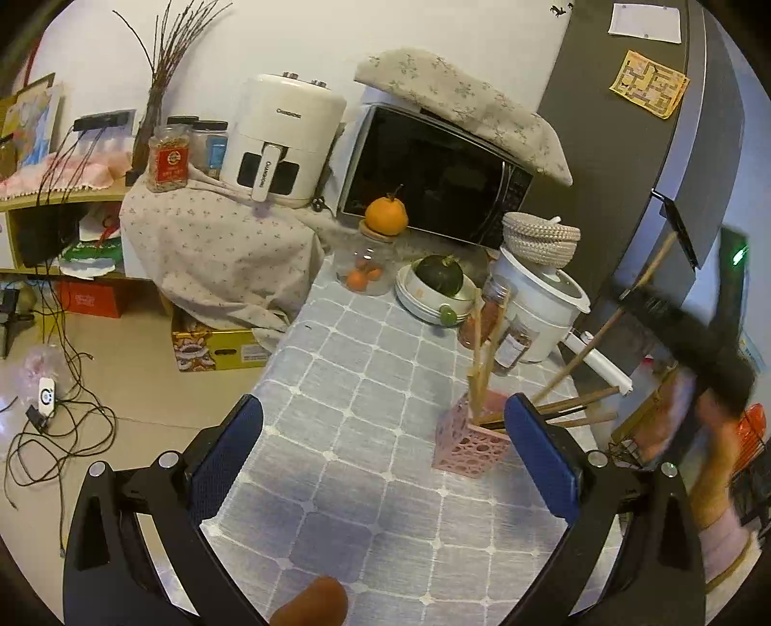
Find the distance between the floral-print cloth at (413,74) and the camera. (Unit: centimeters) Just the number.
41.4
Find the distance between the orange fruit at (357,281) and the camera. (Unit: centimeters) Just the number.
58.7
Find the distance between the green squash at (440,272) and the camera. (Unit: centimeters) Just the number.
57.5
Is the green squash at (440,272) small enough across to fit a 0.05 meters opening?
no
